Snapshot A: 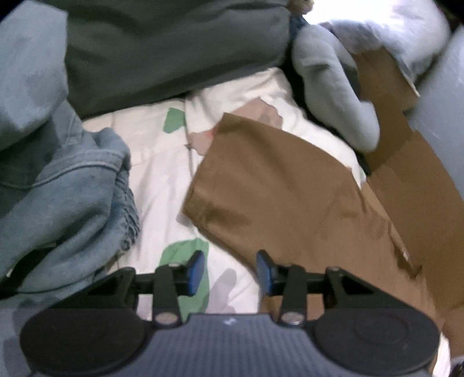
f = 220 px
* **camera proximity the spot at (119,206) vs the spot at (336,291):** the spot at (336,291)
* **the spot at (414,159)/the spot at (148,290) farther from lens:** the spot at (414,159)
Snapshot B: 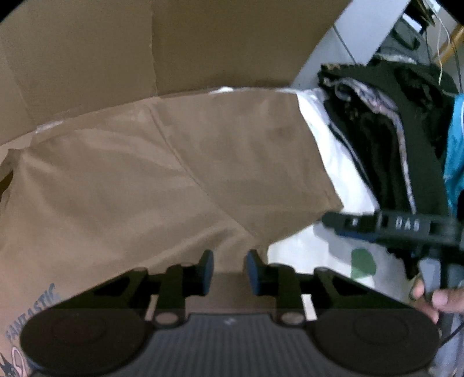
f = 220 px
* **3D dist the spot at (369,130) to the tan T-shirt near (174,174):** 25 cm
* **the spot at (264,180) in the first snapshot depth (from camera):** 22 cm
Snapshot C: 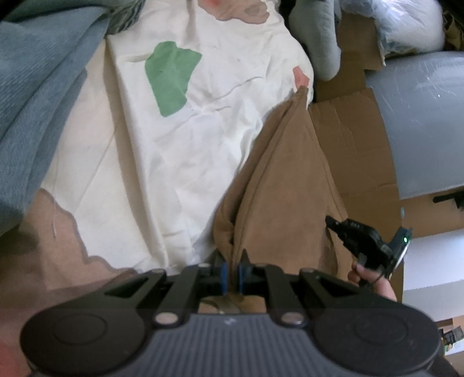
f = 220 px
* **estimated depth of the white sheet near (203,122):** 16 cm
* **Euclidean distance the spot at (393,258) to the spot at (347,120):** 41 cm
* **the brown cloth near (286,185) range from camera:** 25 cm
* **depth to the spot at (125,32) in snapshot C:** 11 cm
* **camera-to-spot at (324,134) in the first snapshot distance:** 32 cm
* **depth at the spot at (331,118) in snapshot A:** 31 cm
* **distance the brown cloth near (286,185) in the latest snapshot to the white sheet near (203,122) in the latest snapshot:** 13 cm
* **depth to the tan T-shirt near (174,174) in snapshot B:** 24 cm
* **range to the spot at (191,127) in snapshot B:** 27 cm
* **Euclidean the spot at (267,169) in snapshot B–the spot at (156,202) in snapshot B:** 14 cm
